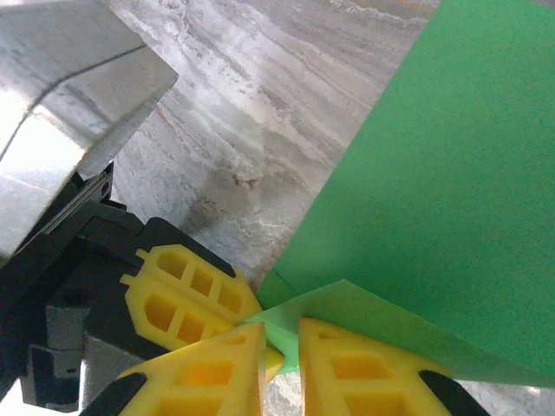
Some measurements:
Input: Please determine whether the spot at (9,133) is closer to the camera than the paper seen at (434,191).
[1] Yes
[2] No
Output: 1
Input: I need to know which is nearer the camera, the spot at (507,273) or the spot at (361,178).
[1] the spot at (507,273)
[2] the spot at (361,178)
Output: 1
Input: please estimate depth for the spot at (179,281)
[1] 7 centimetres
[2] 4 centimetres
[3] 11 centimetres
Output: 3
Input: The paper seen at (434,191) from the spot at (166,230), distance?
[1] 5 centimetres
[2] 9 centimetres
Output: 2
